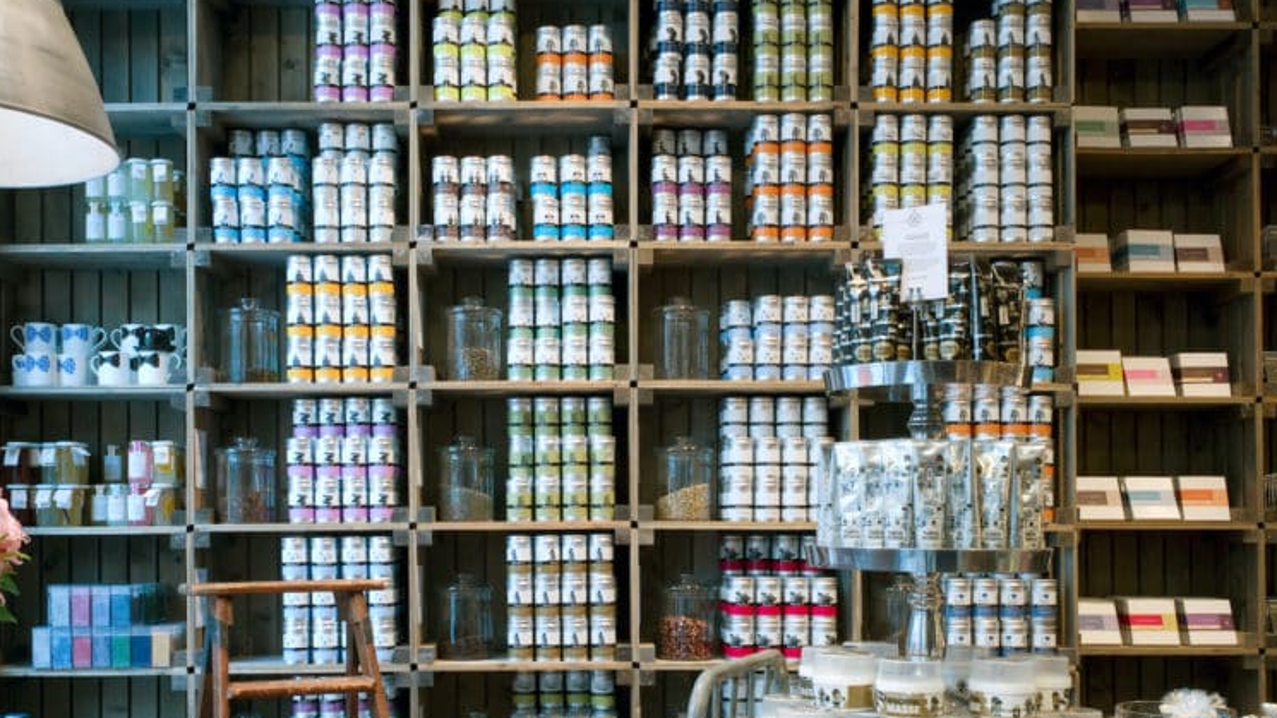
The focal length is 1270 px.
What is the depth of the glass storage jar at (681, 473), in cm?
422.3
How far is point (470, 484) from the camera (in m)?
4.22
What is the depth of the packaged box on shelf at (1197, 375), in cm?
426.2
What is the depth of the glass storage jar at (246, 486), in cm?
415.6
